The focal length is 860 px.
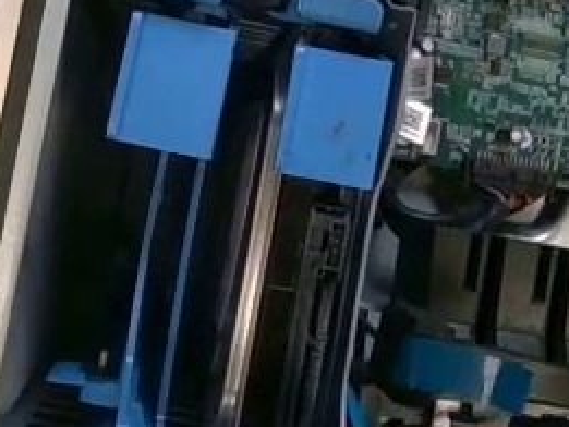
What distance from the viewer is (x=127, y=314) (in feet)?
0.68

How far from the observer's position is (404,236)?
0.860 feet

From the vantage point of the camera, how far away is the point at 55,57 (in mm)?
151

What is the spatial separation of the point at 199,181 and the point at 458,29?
16.0cm

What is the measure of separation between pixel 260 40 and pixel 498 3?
0.523 ft

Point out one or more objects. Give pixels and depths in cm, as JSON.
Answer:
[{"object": "disk", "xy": [310, 303], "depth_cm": 18.0}]

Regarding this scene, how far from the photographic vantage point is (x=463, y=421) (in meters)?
0.24

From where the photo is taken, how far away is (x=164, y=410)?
0.20 metres

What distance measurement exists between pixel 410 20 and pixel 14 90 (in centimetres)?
7.9

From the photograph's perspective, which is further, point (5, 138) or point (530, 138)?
point (530, 138)

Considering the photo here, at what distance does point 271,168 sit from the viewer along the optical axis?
17.8 centimetres

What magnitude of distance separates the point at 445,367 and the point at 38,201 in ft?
0.40

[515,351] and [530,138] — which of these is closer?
[515,351]

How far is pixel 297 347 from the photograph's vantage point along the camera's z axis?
0.594 ft

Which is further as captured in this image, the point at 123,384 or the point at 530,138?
the point at 530,138

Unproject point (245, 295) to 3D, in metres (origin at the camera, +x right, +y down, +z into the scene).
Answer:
(-0.008, 0.017, 0.181)

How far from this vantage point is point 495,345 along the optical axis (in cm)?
24.0

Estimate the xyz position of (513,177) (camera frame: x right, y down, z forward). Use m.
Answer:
(0.083, -0.013, 0.314)
